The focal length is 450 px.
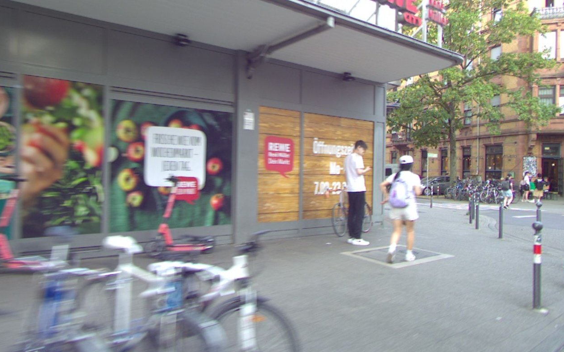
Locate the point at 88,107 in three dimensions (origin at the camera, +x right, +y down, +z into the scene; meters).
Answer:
(-2.80, -0.96, 6.17)

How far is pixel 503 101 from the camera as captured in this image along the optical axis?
30.5 meters

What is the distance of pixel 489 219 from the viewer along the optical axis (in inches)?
594

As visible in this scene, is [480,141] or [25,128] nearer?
[25,128]

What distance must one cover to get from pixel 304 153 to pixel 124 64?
13.3ft

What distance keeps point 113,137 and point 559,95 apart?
33.8m

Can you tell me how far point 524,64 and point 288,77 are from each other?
27.4m

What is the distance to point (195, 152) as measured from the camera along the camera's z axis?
7.42 metres

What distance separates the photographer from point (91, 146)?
20.4 ft

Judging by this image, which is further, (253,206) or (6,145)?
(253,206)

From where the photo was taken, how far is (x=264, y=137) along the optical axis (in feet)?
28.0

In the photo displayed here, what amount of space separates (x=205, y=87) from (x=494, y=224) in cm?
1001

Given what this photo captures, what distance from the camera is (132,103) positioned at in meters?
6.63

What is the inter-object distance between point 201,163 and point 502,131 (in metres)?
33.3

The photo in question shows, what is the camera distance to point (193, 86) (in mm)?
7336

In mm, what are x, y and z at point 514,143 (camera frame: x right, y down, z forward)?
(16570, -2299, 34812)

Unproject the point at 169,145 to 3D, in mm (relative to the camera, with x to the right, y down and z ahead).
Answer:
(-1830, -472, 7119)

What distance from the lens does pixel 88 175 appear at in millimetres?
6159

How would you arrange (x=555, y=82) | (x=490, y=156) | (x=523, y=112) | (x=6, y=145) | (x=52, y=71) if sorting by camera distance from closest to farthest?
(x=6, y=145), (x=52, y=71), (x=523, y=112), (x=555, y=82), (x=490, y=156)

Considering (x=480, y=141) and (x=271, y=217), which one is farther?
(x=480, y=141)

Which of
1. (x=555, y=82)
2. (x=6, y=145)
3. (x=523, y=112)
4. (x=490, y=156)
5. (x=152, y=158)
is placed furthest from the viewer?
(x=490, y=156)

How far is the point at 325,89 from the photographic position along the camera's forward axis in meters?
9.58

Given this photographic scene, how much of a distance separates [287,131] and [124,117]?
3434mm
